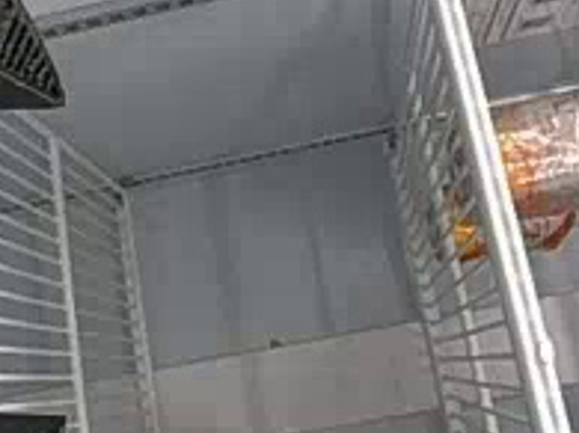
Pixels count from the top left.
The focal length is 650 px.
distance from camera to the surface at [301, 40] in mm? approx. 453 millimeters
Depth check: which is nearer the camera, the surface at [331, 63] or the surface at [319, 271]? the surface at [331, 63]
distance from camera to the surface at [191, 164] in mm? approx. 645 millimeters
